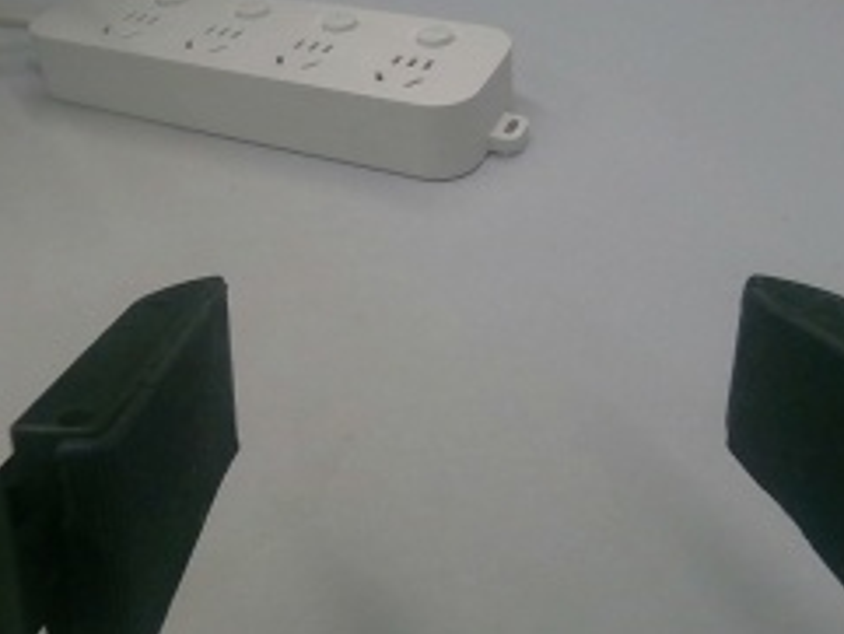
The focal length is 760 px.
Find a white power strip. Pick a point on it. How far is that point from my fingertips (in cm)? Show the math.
Where the fingertips would meet: at (461, 320), depth ≈ 11.2 cm
White power strip: at (369, 89), depth ≈ 26.7 cm
Forward = object depth - fingertip depth = 26.7 - 11.2 = 15.5 cm
Right of the fingertips ≈ -2.0 cm
Down from the fingertips ≈ -7.2 cm
Total distance = sqrt(forward^2 + right^2 + down^2) = sqrt(15.5^2 + (-2.0)^2 + (-7.2)^2) = 17.2 cm
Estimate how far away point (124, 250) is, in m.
0.251
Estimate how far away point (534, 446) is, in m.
0.189
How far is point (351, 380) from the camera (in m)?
0.206
